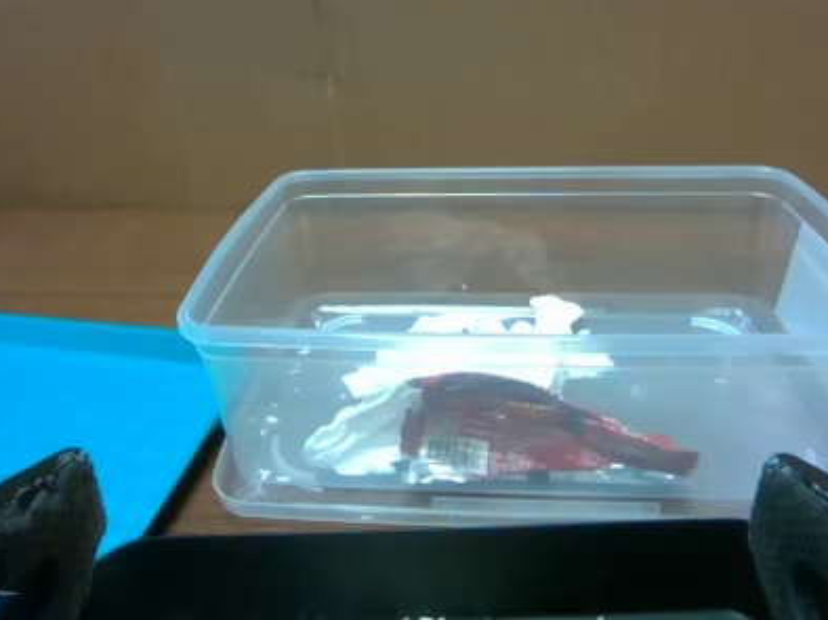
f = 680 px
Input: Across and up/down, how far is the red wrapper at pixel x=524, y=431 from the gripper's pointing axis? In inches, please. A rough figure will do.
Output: Right: 2 inches, then down: 5 inches.
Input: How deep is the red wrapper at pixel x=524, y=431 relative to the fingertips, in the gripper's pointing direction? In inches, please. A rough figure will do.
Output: Approx. 7 inches.
